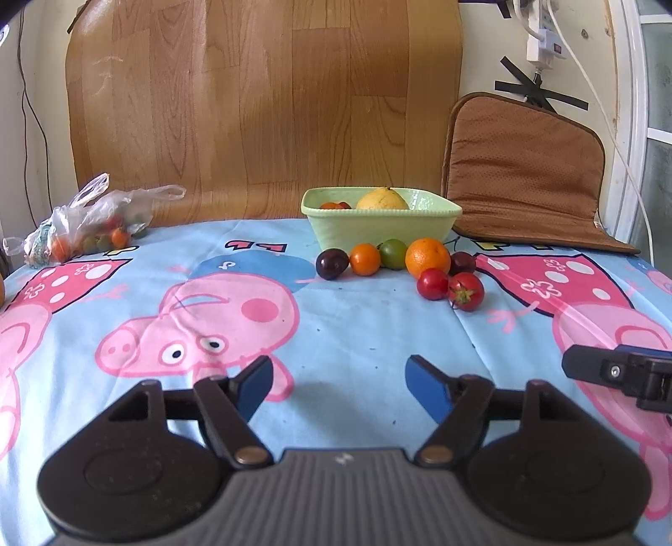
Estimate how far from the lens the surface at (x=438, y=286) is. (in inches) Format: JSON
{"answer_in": 9.3}
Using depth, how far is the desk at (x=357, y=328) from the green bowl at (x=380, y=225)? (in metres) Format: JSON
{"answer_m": 0.121}
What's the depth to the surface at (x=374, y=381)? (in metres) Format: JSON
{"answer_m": 0.170}
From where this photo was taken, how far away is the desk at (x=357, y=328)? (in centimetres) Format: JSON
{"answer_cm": 21.4}
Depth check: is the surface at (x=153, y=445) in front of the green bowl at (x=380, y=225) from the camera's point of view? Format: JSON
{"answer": true}
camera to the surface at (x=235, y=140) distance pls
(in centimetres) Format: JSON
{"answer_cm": 44.8}
